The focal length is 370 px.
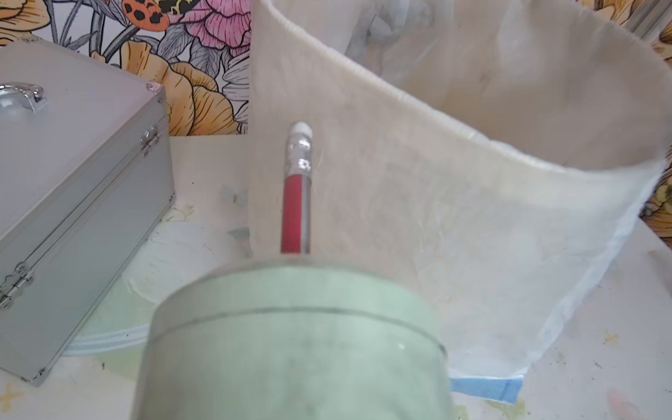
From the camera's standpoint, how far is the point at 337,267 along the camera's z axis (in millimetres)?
60

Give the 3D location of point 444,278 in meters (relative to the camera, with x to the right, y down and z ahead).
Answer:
(0.063, 0.039, 0.225)

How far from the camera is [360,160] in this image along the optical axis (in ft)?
0.668

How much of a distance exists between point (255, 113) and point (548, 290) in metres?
0.211

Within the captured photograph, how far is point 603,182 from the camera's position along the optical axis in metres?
0.173

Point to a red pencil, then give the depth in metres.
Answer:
[296, 199], 0.094 metres

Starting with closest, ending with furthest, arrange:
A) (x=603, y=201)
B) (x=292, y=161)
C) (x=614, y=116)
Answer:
(x=292, y=161)
(x=603, y=201)
(x=614, y=116)

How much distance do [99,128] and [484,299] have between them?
330 millimetres

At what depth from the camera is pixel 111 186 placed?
329mm

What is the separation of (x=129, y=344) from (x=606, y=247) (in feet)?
1.295

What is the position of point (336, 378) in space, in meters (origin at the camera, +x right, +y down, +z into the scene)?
(0.000, 0.023, 0.052)

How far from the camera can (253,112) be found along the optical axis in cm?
25.9

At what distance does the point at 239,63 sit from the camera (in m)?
0.527

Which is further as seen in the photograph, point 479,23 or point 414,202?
point 479,23

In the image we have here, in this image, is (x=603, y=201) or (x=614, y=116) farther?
(x=614, y=116)

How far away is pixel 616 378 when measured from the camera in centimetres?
48.6

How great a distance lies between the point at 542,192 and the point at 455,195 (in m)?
0.035

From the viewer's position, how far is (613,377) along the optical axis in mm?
487
